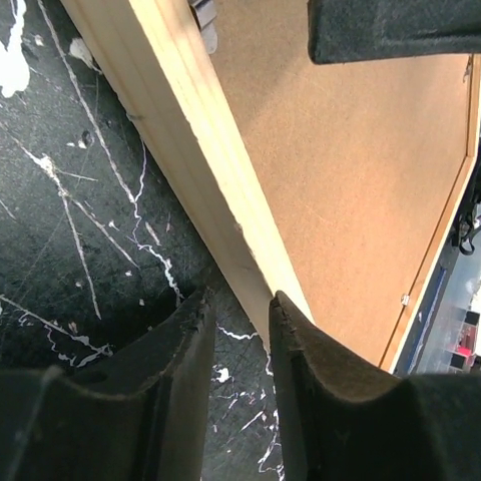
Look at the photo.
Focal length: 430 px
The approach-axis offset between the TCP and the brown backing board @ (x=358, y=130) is 0.102 m.
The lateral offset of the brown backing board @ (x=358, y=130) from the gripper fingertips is 0.059 m right.
